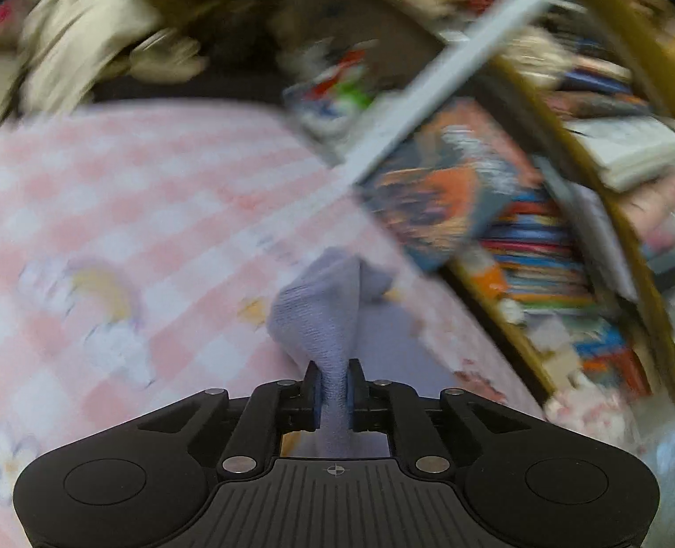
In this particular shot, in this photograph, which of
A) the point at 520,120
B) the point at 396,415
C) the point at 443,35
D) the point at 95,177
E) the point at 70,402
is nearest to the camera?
the point at 396,415

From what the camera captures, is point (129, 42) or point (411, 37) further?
point (411, 37)

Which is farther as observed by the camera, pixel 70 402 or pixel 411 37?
pixel 411 37

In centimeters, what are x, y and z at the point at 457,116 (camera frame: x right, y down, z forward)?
(17.5, -23.2, 42.3)

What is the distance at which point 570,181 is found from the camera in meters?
0.47

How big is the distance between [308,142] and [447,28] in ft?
1.04

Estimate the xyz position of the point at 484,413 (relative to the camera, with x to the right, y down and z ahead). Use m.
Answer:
(0.041, 0.039, 0.080)

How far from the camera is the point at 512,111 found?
1.608 feet

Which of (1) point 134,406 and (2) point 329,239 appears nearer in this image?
(1) point 134,406

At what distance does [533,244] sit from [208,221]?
531 mm

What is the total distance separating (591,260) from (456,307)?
27.0 cm

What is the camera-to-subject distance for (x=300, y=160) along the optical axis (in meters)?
0.45

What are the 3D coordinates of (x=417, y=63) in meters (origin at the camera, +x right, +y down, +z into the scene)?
(0.182, -0.484, 0.632)

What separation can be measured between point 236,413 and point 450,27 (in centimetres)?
59.9

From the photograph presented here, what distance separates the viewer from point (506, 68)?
0.38 meters

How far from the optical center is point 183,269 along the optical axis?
0.21m

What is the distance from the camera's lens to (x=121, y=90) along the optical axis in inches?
10.48

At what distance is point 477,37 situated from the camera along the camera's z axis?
35.5 centimetres

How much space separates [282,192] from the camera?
362mm

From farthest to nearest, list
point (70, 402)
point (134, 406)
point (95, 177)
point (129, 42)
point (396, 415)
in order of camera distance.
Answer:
point (129, 42), point (95, 177), point (134, 406), point (70, 402), point (396, 415)

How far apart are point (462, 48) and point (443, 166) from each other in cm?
18.8

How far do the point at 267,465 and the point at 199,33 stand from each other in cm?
48.1

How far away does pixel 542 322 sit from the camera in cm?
54.6
